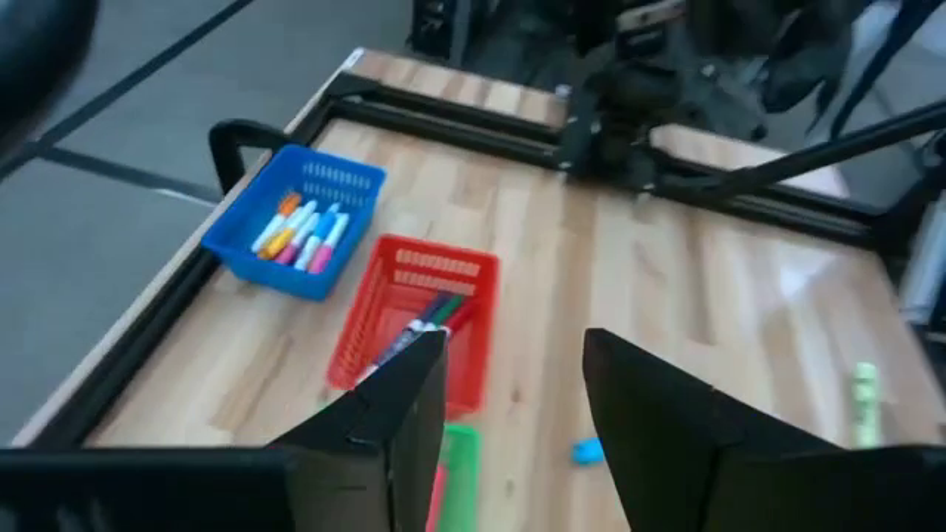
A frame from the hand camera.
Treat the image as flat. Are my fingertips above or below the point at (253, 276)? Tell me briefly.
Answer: The fingertips appear below the point at (253, 276) in the image.
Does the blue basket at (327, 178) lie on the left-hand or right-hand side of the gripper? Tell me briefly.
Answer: Left, judging by the image.
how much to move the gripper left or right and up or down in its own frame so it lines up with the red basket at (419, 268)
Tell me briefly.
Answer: Move 0.065 metres to the left and 0.097 metres down.
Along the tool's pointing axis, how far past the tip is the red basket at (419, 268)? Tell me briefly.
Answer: The red basket at (419, 268): 0.329 metres.
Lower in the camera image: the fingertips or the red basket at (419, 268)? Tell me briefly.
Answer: The fingertips are lower in the camera image.
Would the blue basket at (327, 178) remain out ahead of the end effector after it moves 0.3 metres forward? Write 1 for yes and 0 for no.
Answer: 1
